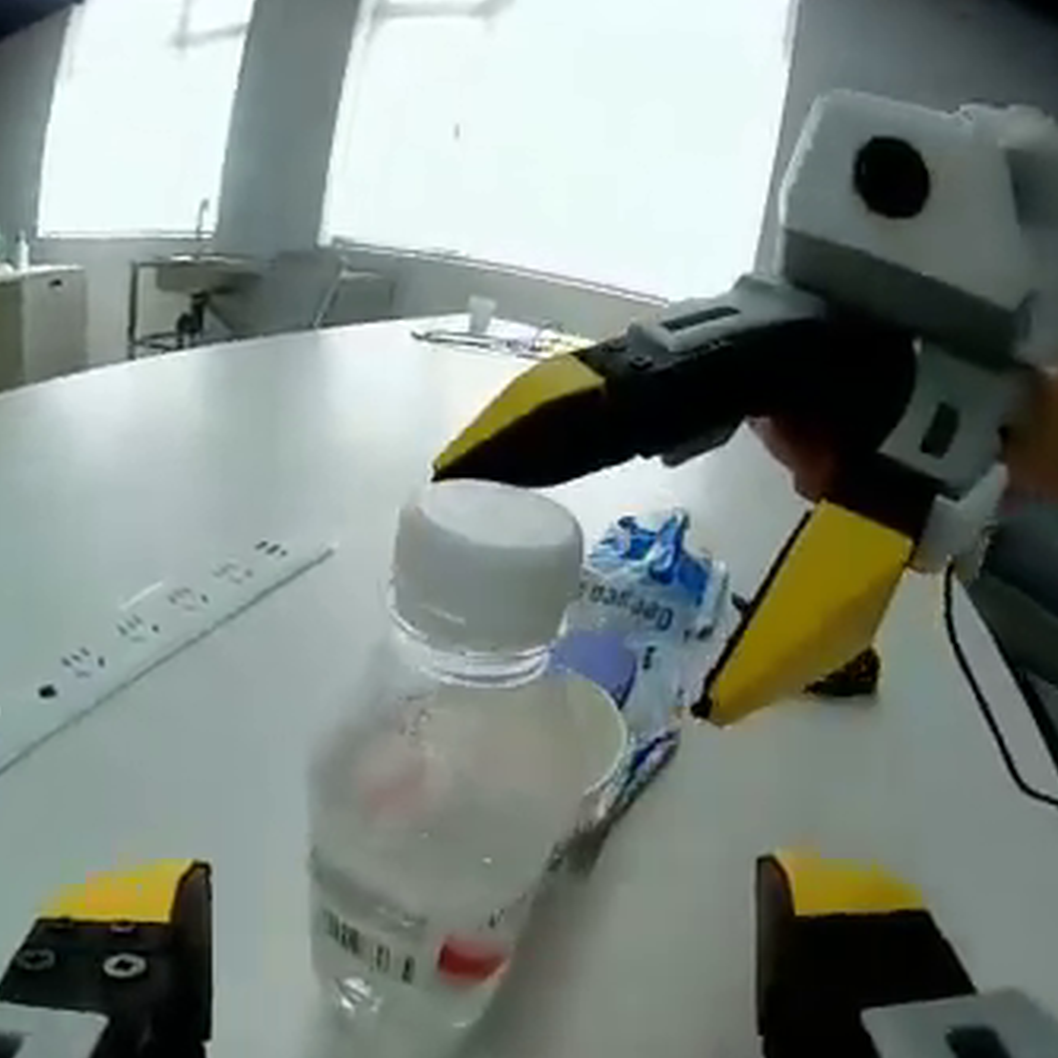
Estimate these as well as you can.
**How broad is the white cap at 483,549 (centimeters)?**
I'd put it at 2.9 cm.

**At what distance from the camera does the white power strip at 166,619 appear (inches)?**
Depth: 14.0 in.

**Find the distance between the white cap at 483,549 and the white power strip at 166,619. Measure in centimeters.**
That's roughly 31.7 cm.

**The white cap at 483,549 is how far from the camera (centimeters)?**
The white cap at 483,549 sits about 9.9 cm away.

